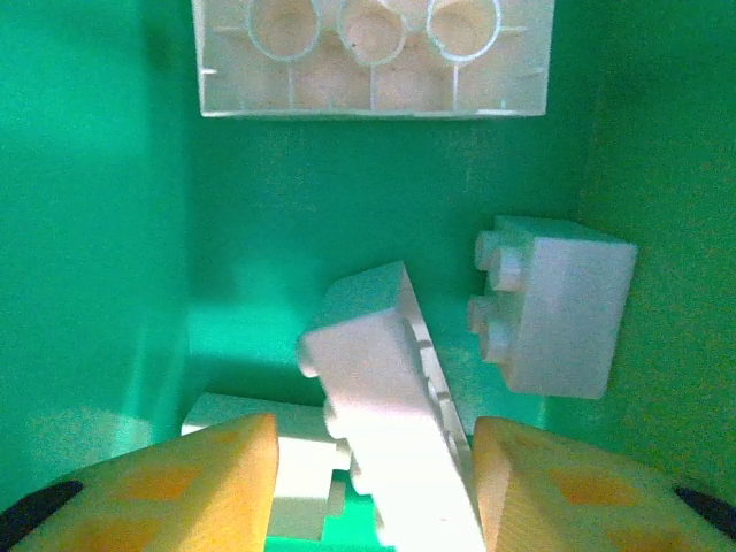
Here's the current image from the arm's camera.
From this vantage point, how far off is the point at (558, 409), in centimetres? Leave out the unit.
11.7
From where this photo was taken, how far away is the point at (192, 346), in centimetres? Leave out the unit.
12.0
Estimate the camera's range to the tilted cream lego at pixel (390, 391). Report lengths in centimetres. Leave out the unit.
8.6
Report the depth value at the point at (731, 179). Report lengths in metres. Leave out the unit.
0.070
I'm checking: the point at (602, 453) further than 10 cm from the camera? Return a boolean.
False
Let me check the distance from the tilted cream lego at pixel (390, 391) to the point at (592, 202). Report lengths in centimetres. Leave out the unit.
6.5
